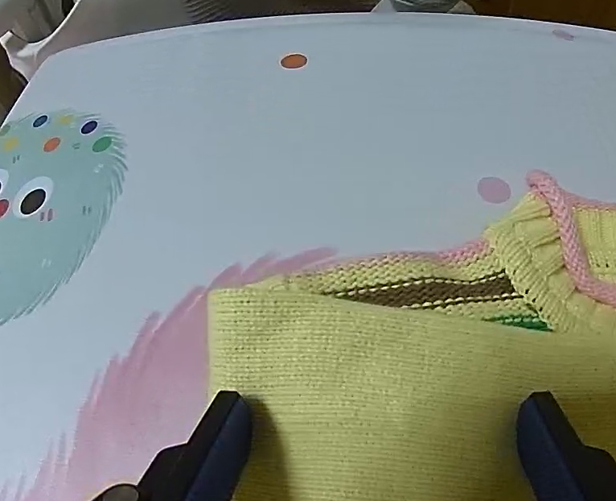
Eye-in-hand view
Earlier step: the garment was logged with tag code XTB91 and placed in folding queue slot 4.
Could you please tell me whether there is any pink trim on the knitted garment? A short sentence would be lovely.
Yes, the knitted garment has pink trim.
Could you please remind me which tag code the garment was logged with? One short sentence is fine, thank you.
The garment was logged with tag code XTB91.
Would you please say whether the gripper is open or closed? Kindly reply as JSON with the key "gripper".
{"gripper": "open"}
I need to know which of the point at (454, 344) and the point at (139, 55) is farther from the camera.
the point at (139, 55)
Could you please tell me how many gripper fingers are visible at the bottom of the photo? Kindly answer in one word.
Two
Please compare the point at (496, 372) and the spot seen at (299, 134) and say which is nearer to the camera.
the point at (496, 372)
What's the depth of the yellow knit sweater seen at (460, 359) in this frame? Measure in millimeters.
119 millimetres
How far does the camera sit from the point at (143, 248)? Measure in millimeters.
173 millimetres
